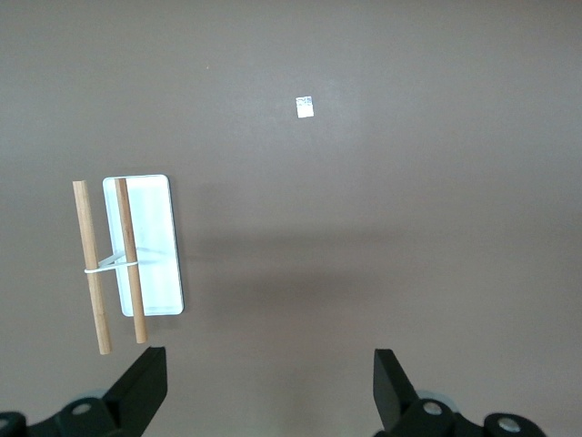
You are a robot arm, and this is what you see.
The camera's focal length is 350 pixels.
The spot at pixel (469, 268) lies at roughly 59.1 centimeters from the camera.
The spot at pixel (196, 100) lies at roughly 54.9 centimeters from the camera.
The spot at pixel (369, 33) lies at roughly 52.8 centimeters from the camera.
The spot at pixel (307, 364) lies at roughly 62.6 centimeters from the camera.
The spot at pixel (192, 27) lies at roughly 53.0 centimeters from the camera.
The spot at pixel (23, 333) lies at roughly 62.3 centimeters from the camera.
